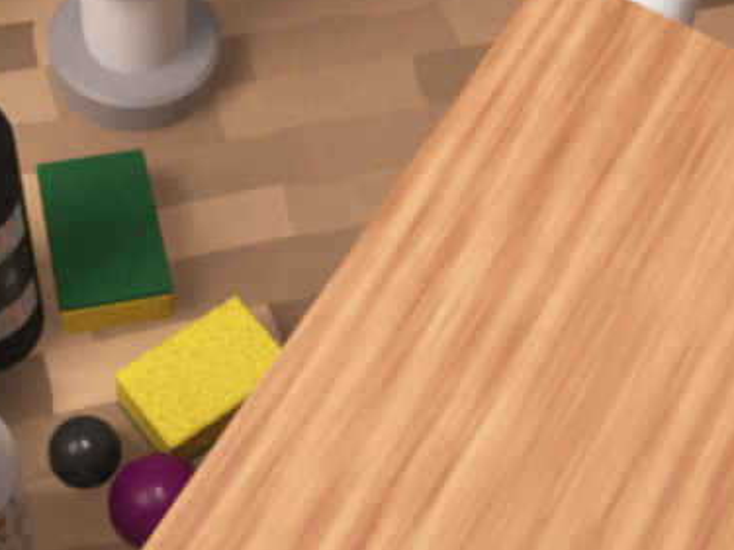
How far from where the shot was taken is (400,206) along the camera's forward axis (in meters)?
0.428

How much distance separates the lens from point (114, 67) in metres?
0.893

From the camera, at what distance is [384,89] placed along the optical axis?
959 mm

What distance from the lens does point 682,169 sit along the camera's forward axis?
44.9 cm

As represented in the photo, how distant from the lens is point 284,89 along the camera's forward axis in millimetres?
949

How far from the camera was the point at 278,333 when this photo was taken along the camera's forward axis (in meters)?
0.853

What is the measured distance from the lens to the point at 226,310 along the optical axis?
0.811m
